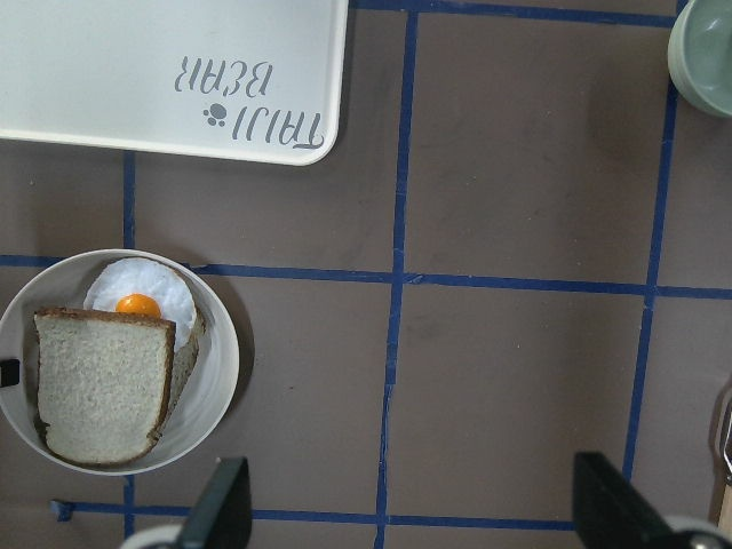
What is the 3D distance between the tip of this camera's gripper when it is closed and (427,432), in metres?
0.368

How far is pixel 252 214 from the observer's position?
0.483 metres

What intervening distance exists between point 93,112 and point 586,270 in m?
0.466

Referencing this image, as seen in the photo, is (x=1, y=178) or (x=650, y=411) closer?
(x=1, y=178)

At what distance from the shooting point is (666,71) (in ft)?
1.554

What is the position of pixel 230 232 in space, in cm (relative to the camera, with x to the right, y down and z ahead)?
(-12.6, -3.8, 48.5)

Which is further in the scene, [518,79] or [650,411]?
[650,411]

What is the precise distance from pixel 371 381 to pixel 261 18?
1.114ft

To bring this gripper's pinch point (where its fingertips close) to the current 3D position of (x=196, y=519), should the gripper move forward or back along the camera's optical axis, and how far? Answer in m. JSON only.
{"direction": "back", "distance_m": 0.046}

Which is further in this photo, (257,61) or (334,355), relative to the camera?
(334,355)

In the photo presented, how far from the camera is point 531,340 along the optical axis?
504 mm

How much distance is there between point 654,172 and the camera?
1.592 feet

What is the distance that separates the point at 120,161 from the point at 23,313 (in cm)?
15.9

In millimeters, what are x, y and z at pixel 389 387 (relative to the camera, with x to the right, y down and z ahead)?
(20, 107, 507)

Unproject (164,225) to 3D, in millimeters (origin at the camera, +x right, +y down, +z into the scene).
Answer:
(-186, -44, 484)

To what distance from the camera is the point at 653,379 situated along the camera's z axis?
51.2 cm

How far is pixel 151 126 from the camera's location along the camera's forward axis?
1.536 feet

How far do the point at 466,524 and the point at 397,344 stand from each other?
0.196 meters

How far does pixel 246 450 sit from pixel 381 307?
191mm

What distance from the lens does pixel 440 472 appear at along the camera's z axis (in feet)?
1.702

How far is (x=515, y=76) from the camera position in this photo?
18.57 inches

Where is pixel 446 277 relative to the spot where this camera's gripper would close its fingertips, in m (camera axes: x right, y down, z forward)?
(0.061, -0.055, 0.334)

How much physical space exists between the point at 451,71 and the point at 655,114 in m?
0.190

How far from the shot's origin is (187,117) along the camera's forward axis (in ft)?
1.535

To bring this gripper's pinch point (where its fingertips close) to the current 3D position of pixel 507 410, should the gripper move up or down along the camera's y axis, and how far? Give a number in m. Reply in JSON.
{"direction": "down", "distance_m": 0.073}
